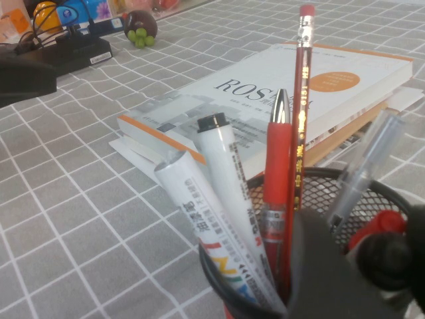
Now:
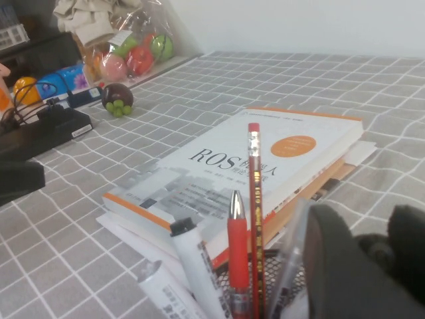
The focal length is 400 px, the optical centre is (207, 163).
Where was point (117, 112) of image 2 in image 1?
[139, 42]
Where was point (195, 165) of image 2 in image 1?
[221, 94]
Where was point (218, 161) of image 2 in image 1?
[246, 92]
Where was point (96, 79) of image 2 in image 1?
[120, 11]
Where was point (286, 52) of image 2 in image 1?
out of view
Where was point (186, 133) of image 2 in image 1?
[212, 68]
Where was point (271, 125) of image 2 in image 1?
hidden
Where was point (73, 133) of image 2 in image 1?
[91, 60]
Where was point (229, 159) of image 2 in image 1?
[259, 91]
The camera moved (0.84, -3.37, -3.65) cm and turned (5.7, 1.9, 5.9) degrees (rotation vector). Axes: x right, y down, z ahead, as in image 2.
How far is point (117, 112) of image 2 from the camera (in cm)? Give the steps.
Same point in image 1: (139, 42)
Lens distortion: small
With the camera's turn undone = (139, 42) rotated by (-5.7, -1.9, -5.9) degrees = (117, 92)
Disparity in y = 92 − 112 = -20 px
Pixels from centre = 92 − 163 = -71 px
Depth = (focal length × move down − pixels from centre × move ahead) / disparity = (400 × (-3.37) − (-71) × (-3.65)) / (-20) = (-1348 − 259.15) / (-20) = -1607.15 / (-20) = 80.4 cm
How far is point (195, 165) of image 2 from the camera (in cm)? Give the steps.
Same point in image 1: (221, 94)
Lens distortion: small
With the camera's turn undone = (221, 94) rotated by (-5.7, -1.9, -5.9) degrees = (203, 134)
Disparity in y = 134 − 165 = -31 px
Pixels from centre = 134 − 163 = -29 px
Depth = (focal length × move down − pixels from centre × move ahead) / disparity = (400 × (-3.37) − (-29) × (-3.65)) / (-31) = (-1348 − 105.85) / (-31) = -1453.85 / (-31) = 46.9 cm
